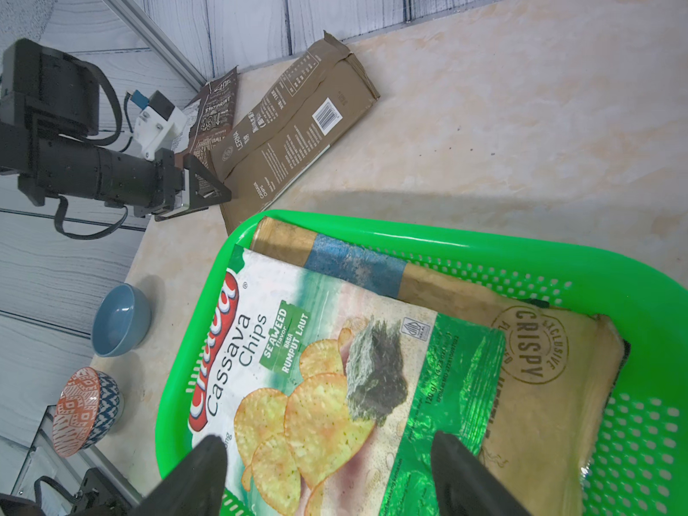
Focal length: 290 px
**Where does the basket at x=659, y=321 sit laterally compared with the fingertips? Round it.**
17 cm to the right

